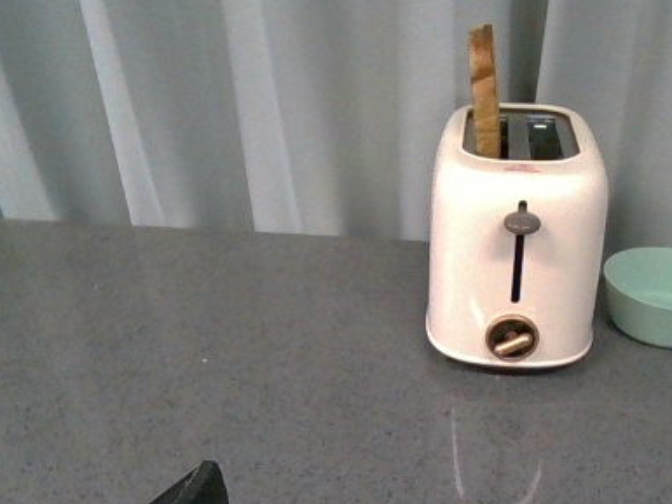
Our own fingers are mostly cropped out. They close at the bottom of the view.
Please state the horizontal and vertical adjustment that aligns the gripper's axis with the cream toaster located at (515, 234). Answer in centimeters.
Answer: 4.7 cm to the right; 10.5 cm down
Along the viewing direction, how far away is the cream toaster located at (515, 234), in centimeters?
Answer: About 48.0 cm
